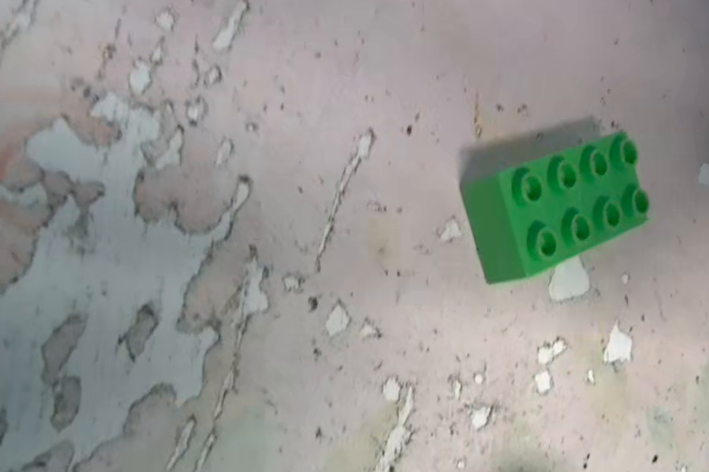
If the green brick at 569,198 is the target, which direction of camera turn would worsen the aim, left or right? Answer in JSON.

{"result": "left"}

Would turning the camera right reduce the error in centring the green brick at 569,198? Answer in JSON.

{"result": "yes"}

